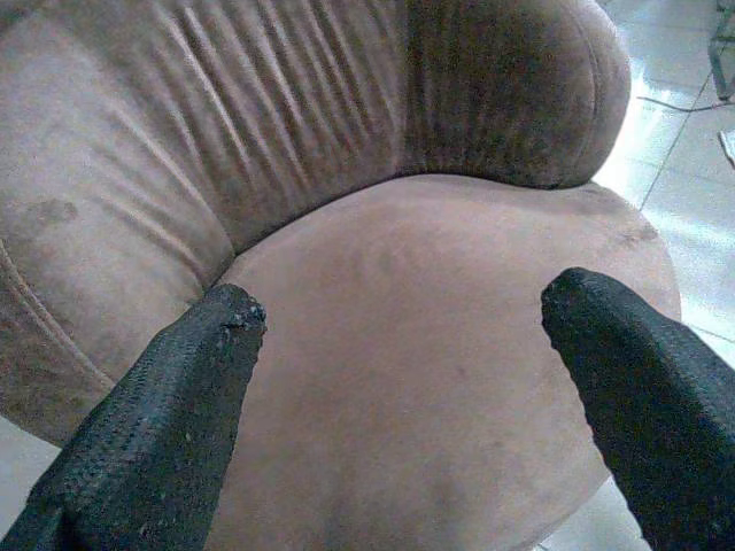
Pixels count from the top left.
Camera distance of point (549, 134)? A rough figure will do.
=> 0.70 meters
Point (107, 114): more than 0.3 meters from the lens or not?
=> yes
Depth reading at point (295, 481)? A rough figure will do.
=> 0.46 meters
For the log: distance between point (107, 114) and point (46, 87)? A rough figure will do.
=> 0.06 meters
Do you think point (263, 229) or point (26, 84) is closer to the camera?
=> point (26, 84)
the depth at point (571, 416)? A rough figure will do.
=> 0.48 meters
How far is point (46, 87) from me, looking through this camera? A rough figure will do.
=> 0.49 meters
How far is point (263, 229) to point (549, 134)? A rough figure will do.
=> 0.45 meters
